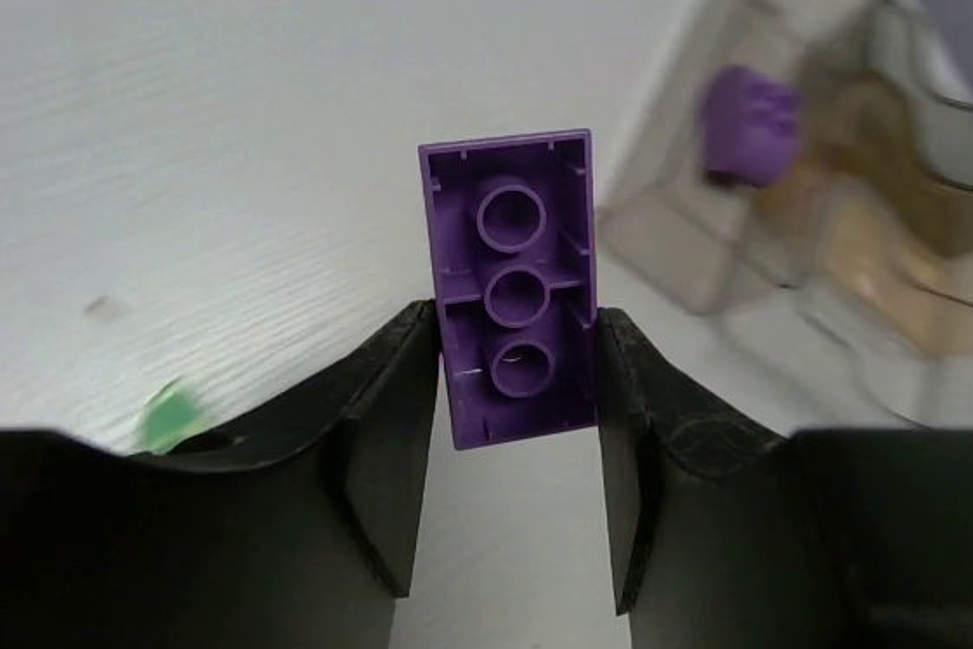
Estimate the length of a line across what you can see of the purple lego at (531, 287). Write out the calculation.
Physical size ≈ 3.0 cm
Endpoints: (436, 298), (593, 281)
Size in the image = √((593 − 436)² + (298 − 281)²) = 158 px
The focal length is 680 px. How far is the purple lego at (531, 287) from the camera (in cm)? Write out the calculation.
Depth = focal length × physical size / size in the image = 680 × 3.0 / 158 = 12.9 cm
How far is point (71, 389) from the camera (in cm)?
21.7
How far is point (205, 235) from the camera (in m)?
0.249
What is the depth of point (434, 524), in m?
0.257
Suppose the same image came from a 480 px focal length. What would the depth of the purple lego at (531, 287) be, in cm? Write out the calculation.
Depth = focal length × physical size / size in the image = 480 × 3.0 / 158 = 9.1 cm
